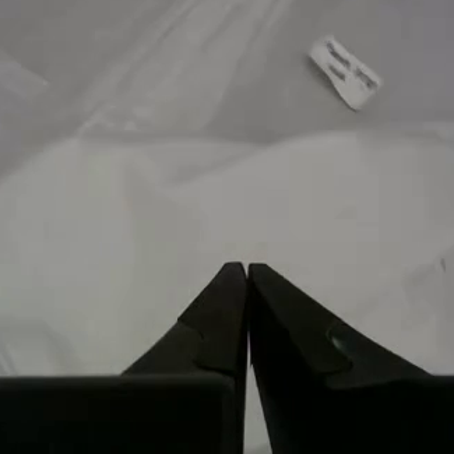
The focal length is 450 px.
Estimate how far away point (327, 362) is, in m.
0.061
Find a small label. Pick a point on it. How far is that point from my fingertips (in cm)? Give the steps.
Where the fingertips would meet: at (245, 286), depth ~ 11.0 cm
Small label: at (356, 83), depth ~ 31.9 cm
Forward = object depth - fingertip depth = 31.9 - 11.0 = 20.9 cm
Right of the fingertips ~ 9.8 cm
Down from the fingertips ~ -10.7 cm
Total distance = sqrt(forward**2 + right**2 + down**2) = sqrt(20.9**2 + 9.8**2 + (-10.7)**2) = 25.4 cm
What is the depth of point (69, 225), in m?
0.222
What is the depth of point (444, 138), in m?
0.329
